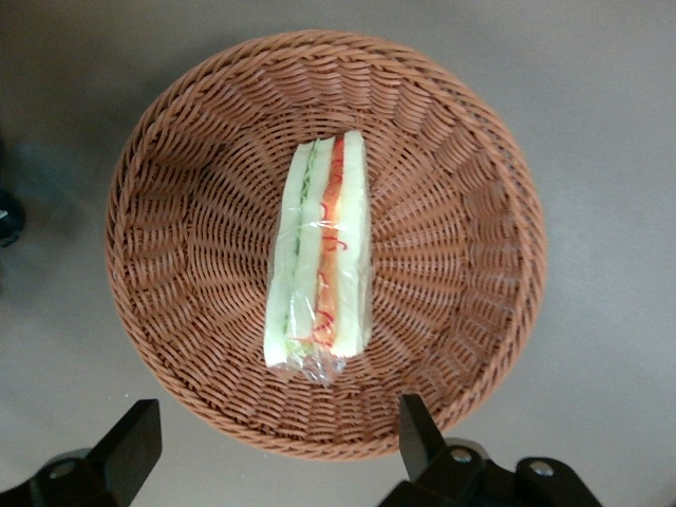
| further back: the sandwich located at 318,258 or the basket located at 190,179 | the basket |
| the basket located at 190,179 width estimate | 29.0 centimeters |
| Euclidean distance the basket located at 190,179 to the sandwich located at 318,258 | 13.9 centimeters |
